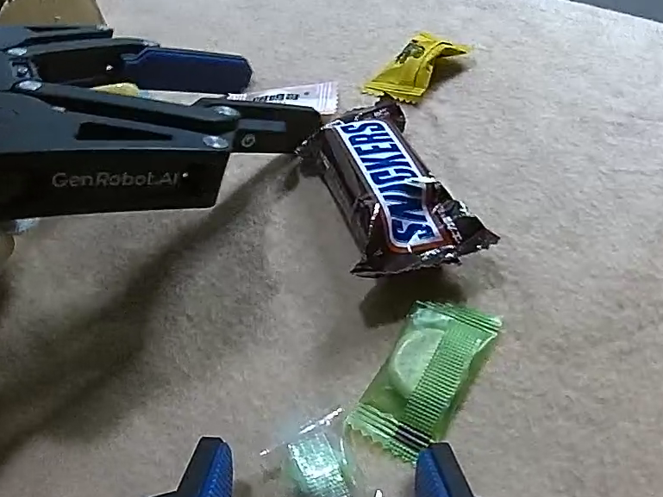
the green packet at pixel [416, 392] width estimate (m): 0.023
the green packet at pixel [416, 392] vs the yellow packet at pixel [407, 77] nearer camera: green packet
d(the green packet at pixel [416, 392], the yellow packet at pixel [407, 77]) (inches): 5.1
